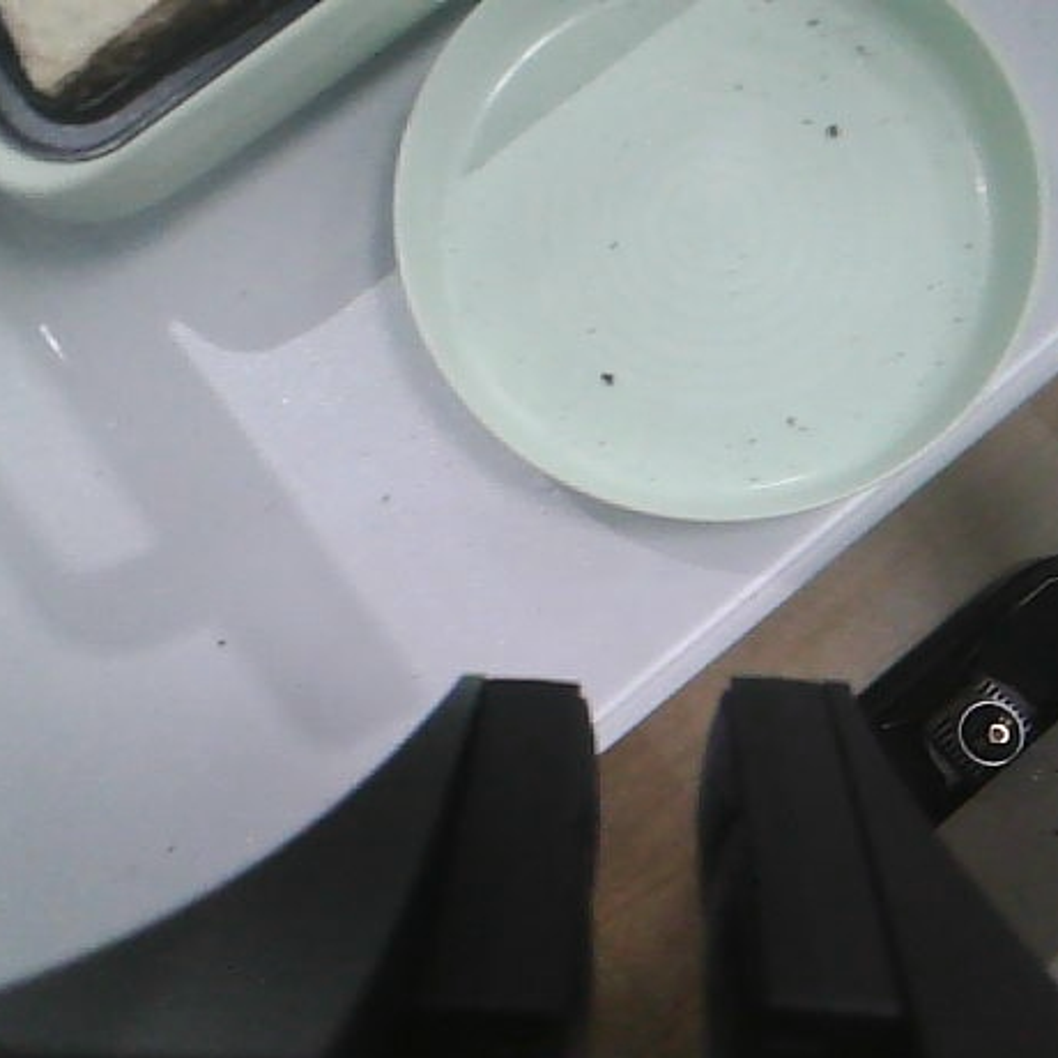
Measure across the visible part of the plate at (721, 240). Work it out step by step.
Real size: about 18.1 cm
Edge pixels: (401, 259), (1036, 259)
Size in pixels = 1036 - 401 = 635 px
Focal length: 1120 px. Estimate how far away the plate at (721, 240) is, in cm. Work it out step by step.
Depth = focal length * real size / size in pixels = 1120 * 18.1 / 635 = 31.9 cm
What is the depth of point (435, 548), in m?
0.334
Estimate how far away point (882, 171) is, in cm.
33.8
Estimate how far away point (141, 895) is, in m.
0.321
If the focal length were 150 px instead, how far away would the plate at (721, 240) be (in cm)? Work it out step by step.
Depth = focal length * real size / size in pixels = 150 * 18.1 / 635 = 4.3 cm
